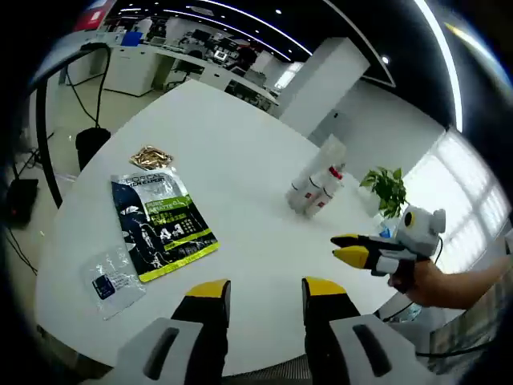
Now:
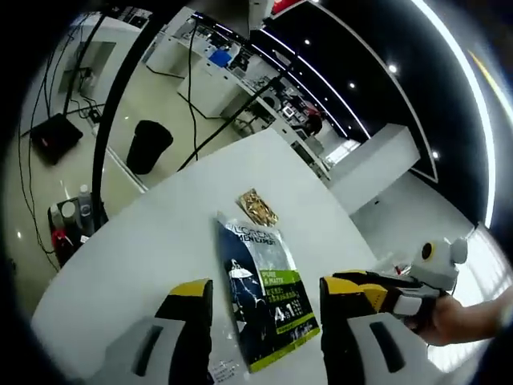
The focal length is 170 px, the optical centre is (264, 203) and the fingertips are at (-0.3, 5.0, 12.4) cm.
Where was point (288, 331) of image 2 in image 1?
[176, 247]
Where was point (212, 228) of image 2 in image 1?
[108, 188]
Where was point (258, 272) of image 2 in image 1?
[143, 205]
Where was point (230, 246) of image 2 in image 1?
[121, 195]
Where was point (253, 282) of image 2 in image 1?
[139, 213]
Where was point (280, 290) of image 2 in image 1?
[167, 215]
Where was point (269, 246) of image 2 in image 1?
[157, 183]
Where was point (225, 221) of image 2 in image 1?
[118, 179]
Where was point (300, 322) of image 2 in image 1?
[192, 238]
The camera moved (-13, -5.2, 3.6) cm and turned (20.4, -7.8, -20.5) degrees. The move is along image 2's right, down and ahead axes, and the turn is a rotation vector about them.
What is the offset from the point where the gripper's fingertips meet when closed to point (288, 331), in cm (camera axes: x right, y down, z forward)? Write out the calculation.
Same point in image 1: (176, 247)
Lens distortion: too large to triangulate
Estimated depth ~ 13.6 cm
Right of the camera ~ 2.5 cm
Down from the camera ~ 13.1 cm
From the fingertips = (right, down, depth) - fingertips = (2.5, 13.1, 13.6) - (-0.3, 5.0, 12.4) = (2.8, 8.1, 1.2) cm
Between the fingers? no
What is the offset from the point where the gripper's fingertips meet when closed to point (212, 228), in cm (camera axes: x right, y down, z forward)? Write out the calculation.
Same point in image 1: (108, 188)
Lens distortion: too large to triangulate
Estimated depth ~ 16.0 cm
Right of the camera ~ -5.1 cm
Down from the camera ~ 2.4 cm
From the fingertips = (right, down, depth) - fingertips = (-5.1, 2.4, 16.0) - (-0.3, 5.0, 12.4) = (-4.8, -2.6, 3.6) cm
Between the fingers? no
